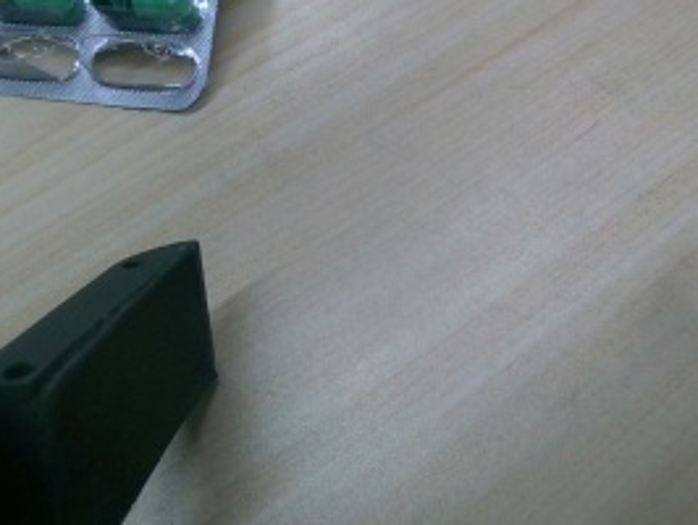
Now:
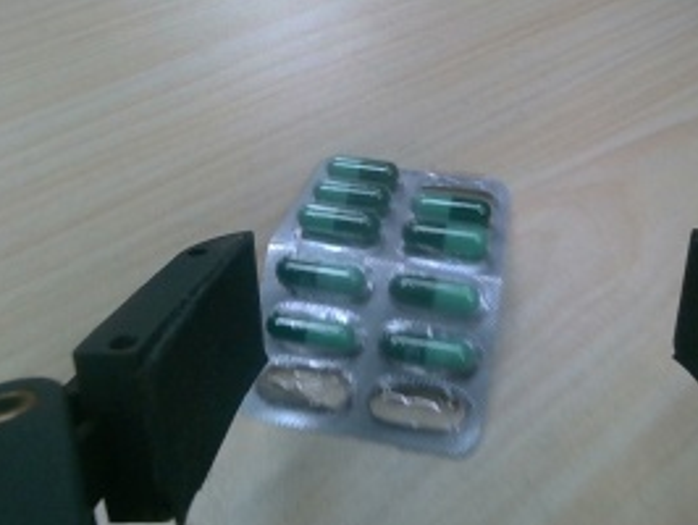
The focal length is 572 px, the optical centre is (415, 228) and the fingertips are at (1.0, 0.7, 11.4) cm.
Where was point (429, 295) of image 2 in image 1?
out of view
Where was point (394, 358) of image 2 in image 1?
[106, 8]
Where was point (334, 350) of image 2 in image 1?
[53, 14]
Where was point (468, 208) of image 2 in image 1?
out of view
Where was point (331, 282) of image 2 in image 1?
out of view
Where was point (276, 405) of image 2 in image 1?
[0, 78]
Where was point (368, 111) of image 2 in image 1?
out of view
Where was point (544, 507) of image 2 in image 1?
[266, 151]
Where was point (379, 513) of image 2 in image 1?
[93, 160]
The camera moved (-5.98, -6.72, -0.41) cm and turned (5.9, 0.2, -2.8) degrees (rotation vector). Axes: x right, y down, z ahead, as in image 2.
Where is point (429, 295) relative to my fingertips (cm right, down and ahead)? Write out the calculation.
In image 1: out of view, so can't triangulate
Estimated depth ~ 13.9 cm
Right of the camera = (x - centre x) * depth / focal length = (429 - 415) * 13.9 / 572 = 0.3 cm
Down from the camera = (y - centre y) * depth / focal length = (295 - 228) * 13.9 / 572 = 1.6 cm
Offset = (right, down, depth) - fingertips = (0.3, 1.6, 13.9) - (1.0, 0.7, 11.4) = (-0.7, 0.9, 2.5) cm
Between the fingers? no
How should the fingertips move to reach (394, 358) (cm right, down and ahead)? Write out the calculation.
In image 1: (106, 8)
Lens distortion: small
With the camera's turn undone = (106, 8) rotated by (-5.9, -0.2, 2.8) degrees = (123, 59)
Shift in y = 59 - 358 = -299 px
Pixels from centre = 59 - 228 = -169 px
Depth = (focal length * move down - pixels from centre * move ahead) / shift = (572 * (-6.72) - (-169) * (-0.41)) / (-299) = (-3843.84 - 69.29) / (-299) = -3913.13 / (-299) = 13.1 cm
Right of the camera = (x - centre x) * depth / focal length = (394 - 415) * 13.1 / 572 = -0.5 cm
Down from the camera = (y - centre y) * depth / focal length = (358 - 228) * 13.1 / 572 = 3.0 cm
Offset = (right, down, depth) - fingertips = (-0.5, 3.0, 13.1) - (1.0, 0.7, 11.4) = (-1.5, 2.3, 1.7) cm
Between the fingers? no
